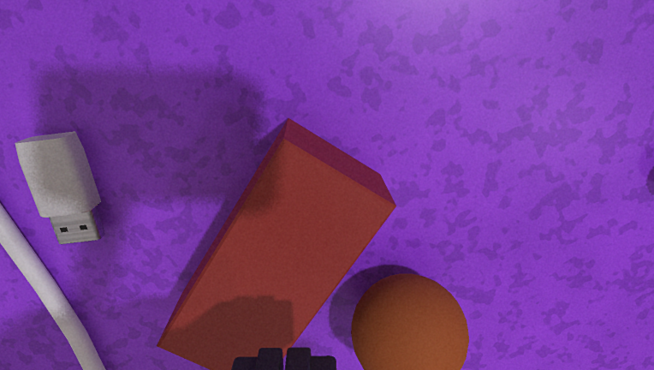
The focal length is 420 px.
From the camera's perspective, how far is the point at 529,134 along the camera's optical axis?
0.469 feet

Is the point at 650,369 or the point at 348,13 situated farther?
the point at 650,369

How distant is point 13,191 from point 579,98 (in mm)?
194

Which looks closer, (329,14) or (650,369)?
(329,14)

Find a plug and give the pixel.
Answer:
(62, 185)

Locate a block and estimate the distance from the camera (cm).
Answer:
(278, 252), 12.1 cm

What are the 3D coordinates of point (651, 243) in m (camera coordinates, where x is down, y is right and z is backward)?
(0.022, 0.124, -0.160)

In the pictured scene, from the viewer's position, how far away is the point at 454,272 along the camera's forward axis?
0.527ft

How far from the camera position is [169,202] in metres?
0.15

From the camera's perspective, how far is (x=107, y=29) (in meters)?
0.13

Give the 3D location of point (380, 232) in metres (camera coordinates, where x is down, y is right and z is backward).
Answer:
(0.018, 0.020, -0.153)

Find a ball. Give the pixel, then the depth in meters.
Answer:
[410, 334], 0.126 meters

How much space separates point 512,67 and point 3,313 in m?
0.20

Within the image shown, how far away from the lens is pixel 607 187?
0.15m

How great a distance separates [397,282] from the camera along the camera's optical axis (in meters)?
0.14

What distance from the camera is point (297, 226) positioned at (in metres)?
0.12

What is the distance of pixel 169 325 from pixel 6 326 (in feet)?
0.27

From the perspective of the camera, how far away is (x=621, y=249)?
0.16 metres

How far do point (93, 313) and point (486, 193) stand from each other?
155 millimetres
